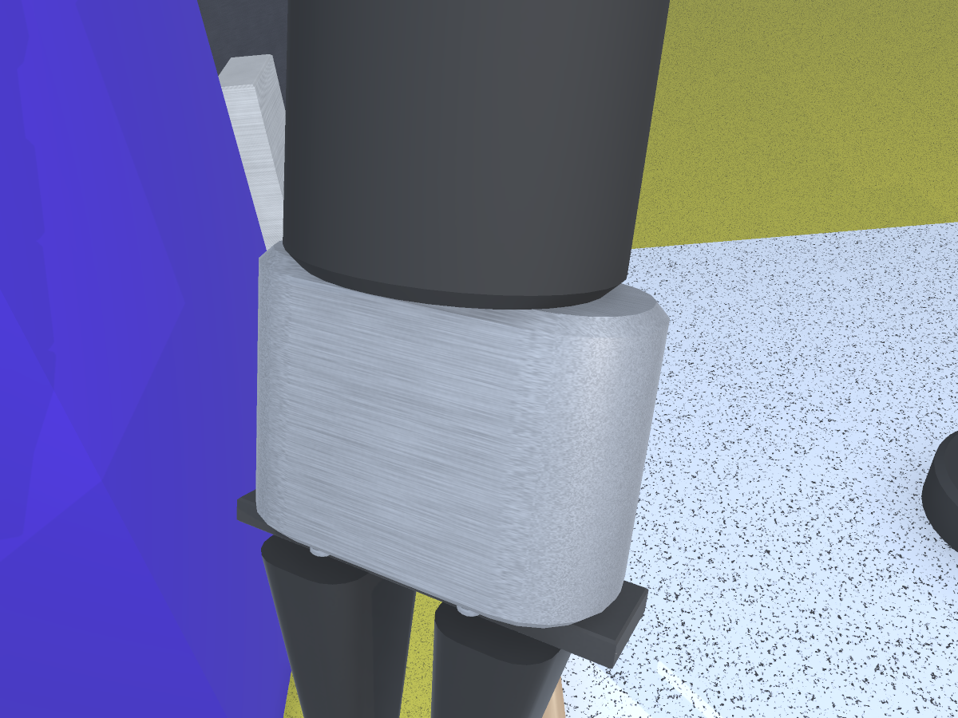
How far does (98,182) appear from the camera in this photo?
768 mm

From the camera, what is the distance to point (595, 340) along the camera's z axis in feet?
0.410

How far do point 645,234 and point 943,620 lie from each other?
193.0 cm

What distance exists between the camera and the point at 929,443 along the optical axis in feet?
1.621

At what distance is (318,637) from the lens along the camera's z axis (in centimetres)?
16.7

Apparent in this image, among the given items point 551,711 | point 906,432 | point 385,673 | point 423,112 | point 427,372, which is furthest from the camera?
point 906,432

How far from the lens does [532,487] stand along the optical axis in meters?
0.132

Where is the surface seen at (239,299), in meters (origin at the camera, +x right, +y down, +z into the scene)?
(-0.345, -0.085, 1.158)

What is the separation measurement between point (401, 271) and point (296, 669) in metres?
0.102

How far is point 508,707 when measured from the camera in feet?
0.488

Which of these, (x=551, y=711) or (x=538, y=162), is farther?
(x=551, y=711)

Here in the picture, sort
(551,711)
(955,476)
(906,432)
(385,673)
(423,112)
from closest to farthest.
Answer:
(423,112)
(385,673)
(551,711)
(955,476)
(906,432)

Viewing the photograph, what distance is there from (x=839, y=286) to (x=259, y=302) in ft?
1.900

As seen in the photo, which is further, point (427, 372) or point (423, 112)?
point (427, 372)

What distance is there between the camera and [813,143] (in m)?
2.628

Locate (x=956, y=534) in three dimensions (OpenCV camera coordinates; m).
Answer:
(0.251, 0.093, 0.423)

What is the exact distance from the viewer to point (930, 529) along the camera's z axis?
444 millimetres

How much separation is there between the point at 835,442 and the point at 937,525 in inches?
3.17

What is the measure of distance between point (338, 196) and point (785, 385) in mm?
485

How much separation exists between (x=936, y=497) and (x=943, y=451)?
27 mm

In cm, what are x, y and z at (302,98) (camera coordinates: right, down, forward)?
(-2.7, -4.0, 12.4)

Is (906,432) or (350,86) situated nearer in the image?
(350,86)

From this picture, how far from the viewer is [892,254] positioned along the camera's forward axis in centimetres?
66.3
